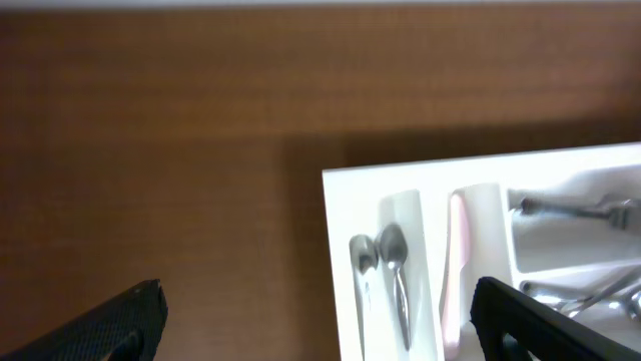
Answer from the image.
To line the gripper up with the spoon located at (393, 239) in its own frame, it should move 7.7 cm right and 13.7 cm down.
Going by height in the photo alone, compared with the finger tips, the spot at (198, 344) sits lower.
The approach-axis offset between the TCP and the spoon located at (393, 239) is 21.6 cm.
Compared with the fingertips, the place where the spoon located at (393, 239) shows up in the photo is higher.
